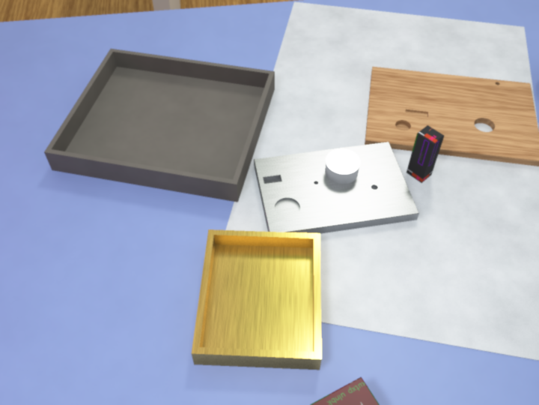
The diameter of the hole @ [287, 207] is 2.6cm.
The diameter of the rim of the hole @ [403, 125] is 1.7cm.
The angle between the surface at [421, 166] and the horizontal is 90 deg.
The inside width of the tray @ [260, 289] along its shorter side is 9.3cm.
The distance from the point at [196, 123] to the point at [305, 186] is 15.6cm.
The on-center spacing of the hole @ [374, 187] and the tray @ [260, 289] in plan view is 17.0cm.
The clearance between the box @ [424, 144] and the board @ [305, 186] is 0.9cm.
